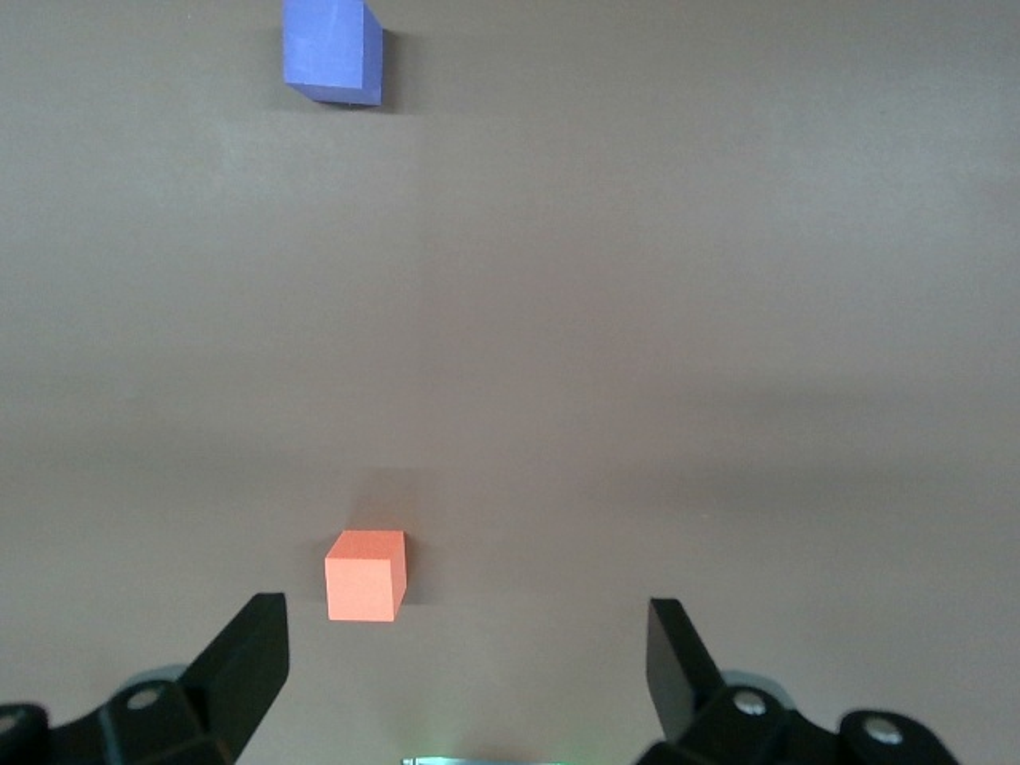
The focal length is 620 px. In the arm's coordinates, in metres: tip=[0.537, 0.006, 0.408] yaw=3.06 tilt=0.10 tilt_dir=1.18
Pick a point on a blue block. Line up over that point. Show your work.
Blue block: pixel (330, 35)
Spot straight below the gripper: (510, 358)
Offset right in the picture ~ -0.128 m
Offset up in the picture ~ 0.252 m
Picture right, in the arm's axes = (cos(yaw), sin(yaw)) = (cos(3.06), sin(3.06)) = (-0.997, 0.082)
Picture up, in the arm's axes = (-sin(yaw), cos(yaw)) = (-0.082, -0.997)
Move = offset right * picture right + offset up * picture up = -0.128 * (-0.997, 0.082) + 0.252 * (-0.082, -0.997) = (0.107, -0.262) m
Goal = tip + move = (0.537, 0.006) + (0.107, -0.262) = (0.644, -0.256) m
Distance to move = sqrt(0.107**2 + (-0.262)**2) = 0.283 m
Lined up already (within 0.02 m)? 0.283 >= 0.02, so no
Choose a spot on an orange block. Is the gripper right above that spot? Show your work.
Orange block: pixel (367, 564)
Spot straight below the gripper: (510, 358)
Offset right in the picture ~ -0.130 m
Offset up in the picture ~ -0.179 m
Picture right, in the arm's axes = (cos(yaw), sin(yaw)) = (cos(3.06), sin(3.06)) = (-0.997, 0.082)
Picture up, in the arm's axes = (-sin(yaw), cos(yaw)) = (-0.082, -0.997)
Move = offset right * picture right + offset up * picture up = -0.130 * (-0.997, 0.082) + (-0.179) * (-0.082, -0.997) = (0.144, 0.168) m
Goal = tip + move = (0.537, 0.006) + (0.144, 0.168) = (0.681, 0.174) m
Distance to move = sqrt(0.144**2 + 0.168**2) = 0.221 m
Lined up (within 0.02 m)? 0.221 >= 0.02, so no
